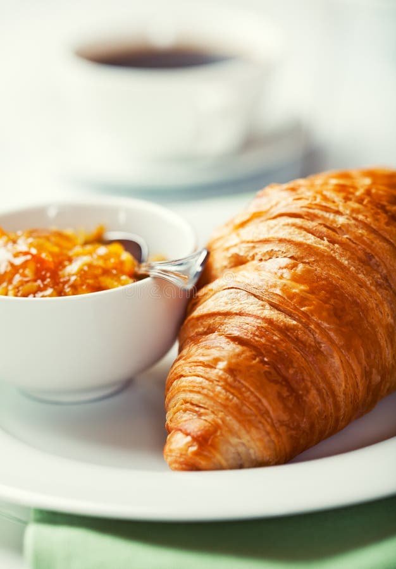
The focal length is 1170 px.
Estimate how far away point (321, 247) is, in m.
0.48
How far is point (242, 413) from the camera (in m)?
0.46
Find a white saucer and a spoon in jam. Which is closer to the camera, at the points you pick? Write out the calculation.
White saucer: at (195, 168), depth ≈ 72.3 cm
Spoon in jam: at (164, 268), depth ≈ 50.5 cm
Comparison: 50.5 < 72.3
Answer: spoon in jam
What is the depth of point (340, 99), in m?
0.93
